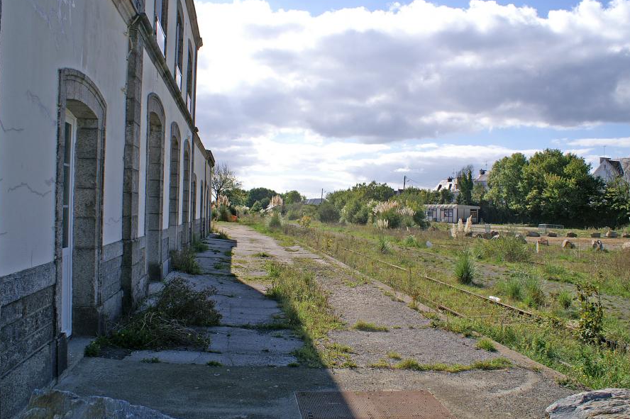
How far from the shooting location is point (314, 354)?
6070 millimetres

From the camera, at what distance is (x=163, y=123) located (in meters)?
10.3

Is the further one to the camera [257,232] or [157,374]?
[257,232]

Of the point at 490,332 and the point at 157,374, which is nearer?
the point at 157,374

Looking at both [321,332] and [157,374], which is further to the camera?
[321,332]

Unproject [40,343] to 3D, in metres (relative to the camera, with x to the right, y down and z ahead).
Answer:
(-2.24, 1.09, 4.14)

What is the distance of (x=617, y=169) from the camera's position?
2482 inches

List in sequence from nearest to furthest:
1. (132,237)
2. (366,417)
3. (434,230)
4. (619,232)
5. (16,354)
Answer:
(16,354)
(366,417)
(132,237)
(434,230)
(619,232)

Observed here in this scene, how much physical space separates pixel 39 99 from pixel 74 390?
98.5 inches

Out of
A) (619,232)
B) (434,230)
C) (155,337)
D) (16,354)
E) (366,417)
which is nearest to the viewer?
(16,354)

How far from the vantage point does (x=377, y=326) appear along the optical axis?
25.8 feet

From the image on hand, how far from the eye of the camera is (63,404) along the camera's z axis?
2710mm

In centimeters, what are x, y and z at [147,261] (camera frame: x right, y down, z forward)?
(-322, 100, 970)

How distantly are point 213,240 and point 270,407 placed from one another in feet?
63.6

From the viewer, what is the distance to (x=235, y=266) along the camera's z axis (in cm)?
1430

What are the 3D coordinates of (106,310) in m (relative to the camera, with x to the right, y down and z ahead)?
(-2.52, 1.22, 6.09)

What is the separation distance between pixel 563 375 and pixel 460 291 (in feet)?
18.9

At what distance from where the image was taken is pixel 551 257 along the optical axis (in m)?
18.9

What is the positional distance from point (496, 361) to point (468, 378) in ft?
2.10

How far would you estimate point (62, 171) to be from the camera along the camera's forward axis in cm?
453

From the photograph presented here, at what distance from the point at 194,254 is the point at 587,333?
10173 millimetres

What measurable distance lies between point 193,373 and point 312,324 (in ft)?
8.85

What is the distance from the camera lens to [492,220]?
215ft
